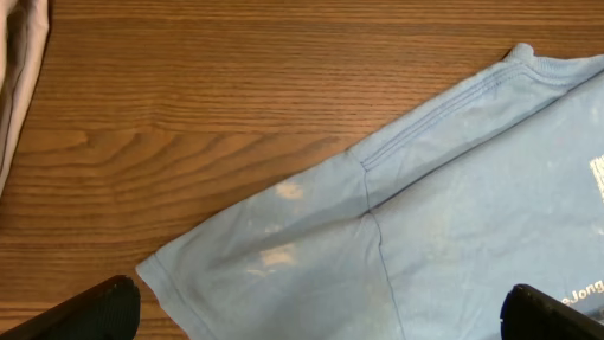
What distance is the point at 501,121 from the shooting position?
0.286 metres

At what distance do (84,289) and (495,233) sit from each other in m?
0.299

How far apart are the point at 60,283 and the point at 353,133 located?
0.772 feet

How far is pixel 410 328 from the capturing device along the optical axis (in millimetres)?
271

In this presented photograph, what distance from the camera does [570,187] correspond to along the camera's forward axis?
28.1 cm

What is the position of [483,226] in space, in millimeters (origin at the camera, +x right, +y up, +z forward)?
(135, -42, 278)

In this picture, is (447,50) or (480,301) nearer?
(480,301)

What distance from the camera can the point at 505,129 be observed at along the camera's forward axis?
287mm

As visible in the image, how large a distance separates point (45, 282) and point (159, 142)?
125 mm

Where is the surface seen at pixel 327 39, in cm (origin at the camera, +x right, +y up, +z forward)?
(2.0, 10.1, 29.6)

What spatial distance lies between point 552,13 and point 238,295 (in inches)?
12.90

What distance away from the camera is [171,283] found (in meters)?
0.276

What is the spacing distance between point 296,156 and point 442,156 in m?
0.110

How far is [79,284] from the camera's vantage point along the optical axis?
281mm

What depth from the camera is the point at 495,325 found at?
0.271 metres

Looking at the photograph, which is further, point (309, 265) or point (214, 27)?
point (214, 27)

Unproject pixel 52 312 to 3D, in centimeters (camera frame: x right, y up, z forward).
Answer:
(-4.6, -2.6, 7.4)

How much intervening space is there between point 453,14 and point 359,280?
218 millimetres

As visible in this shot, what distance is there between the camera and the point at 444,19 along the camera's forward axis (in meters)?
0.296

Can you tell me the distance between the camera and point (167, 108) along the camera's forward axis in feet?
0.960
